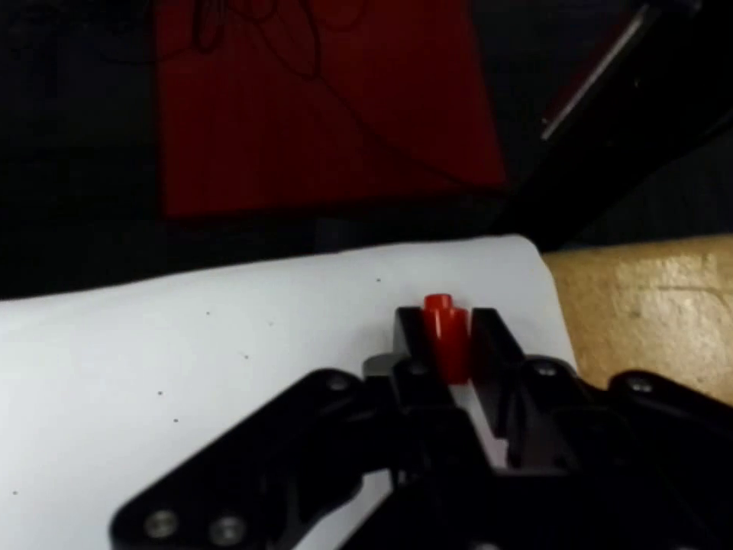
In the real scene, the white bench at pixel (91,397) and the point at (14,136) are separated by 102.9 cm, point to point.
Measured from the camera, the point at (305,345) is 17.9 cm away.
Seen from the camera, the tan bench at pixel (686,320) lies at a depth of 19.7 cm.
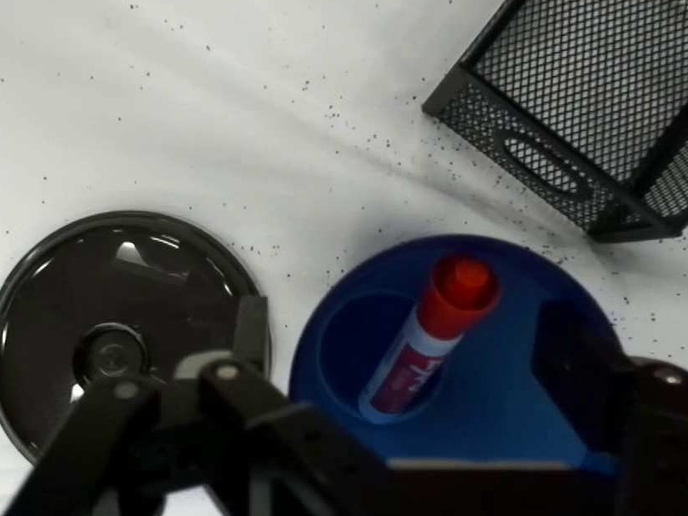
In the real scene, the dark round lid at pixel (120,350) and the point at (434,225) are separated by 14.5 cm, point to point.
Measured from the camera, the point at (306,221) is 26.5 cm away.
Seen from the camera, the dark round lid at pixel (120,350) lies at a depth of 25.0 cm.
